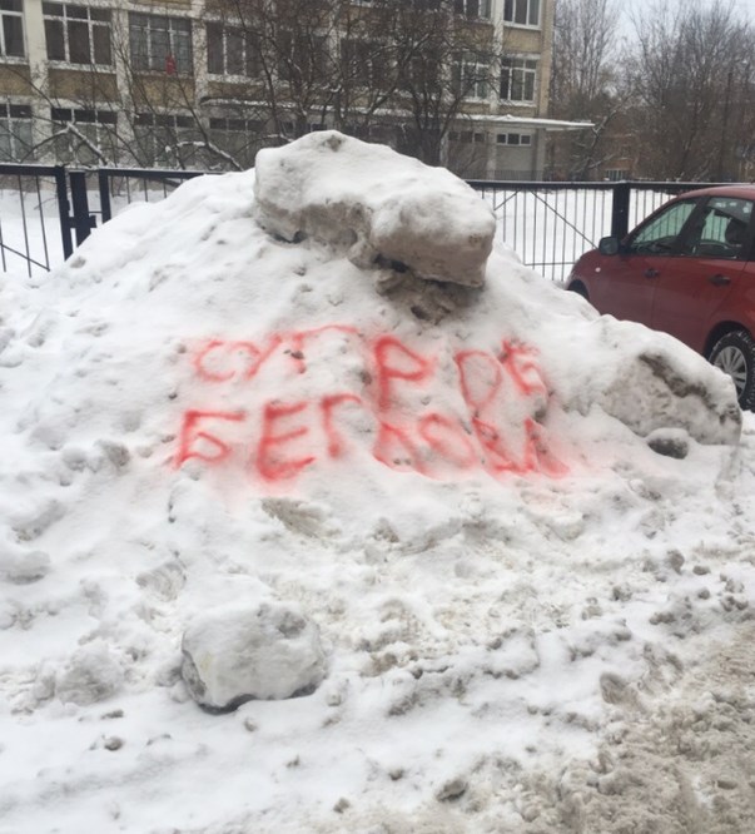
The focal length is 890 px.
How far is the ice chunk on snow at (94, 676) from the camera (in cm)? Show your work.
Edge pixels: (56, 673), (125, 673)
True size ≈ 22.9 cm
Apparent size = 125 - 56 = 69 px
Distance from the camera = focal length · true size / apparent size = 890 · 22.9 / 69 = 295.4 cm
